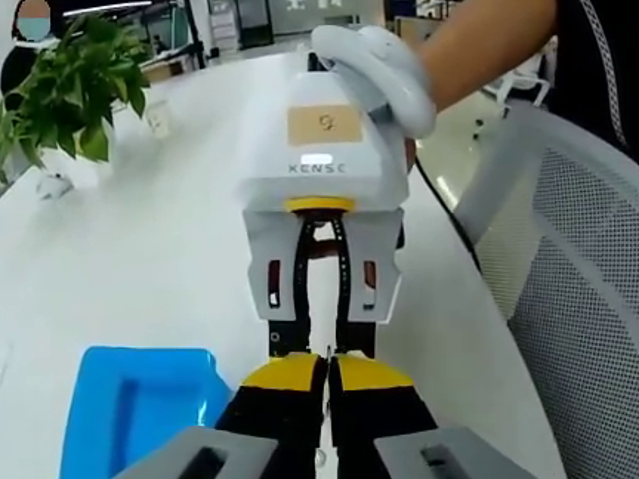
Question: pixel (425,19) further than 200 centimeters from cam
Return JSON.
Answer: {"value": true}

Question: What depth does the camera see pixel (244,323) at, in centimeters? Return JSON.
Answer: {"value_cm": 27.2}

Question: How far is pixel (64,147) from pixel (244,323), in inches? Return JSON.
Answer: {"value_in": 17.2}

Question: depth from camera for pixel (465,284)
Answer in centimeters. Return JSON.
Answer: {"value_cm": 27.5}

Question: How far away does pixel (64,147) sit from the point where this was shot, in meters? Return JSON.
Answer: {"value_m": 0.377}

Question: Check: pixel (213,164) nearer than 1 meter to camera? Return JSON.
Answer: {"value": true}

